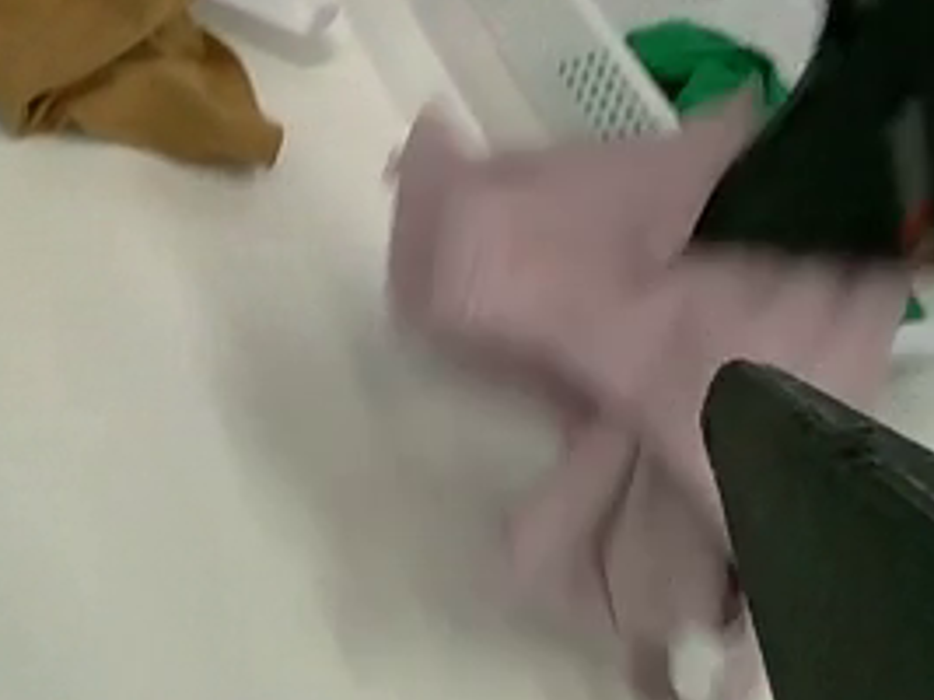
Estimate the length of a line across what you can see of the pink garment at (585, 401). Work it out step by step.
Physical span ≈ 17.7 cm
Endpoints: (514, 572), (707, 114)
Span in the image = sqrt((707 - 514)^2 + (572 - 114)^2) = 497 px
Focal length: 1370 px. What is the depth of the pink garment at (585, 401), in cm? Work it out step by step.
Distance = focal length * physical span / span in the image = 1370 * 17.7 / 497 = 48.8 cm
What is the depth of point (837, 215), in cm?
41.9
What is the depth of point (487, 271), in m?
0.46
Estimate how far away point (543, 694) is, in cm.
55.0
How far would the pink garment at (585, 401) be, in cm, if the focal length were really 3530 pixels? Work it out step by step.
Distance = focal length * physical span / span in the image = 3530 * 17.7 / 497 = 125.7 cm
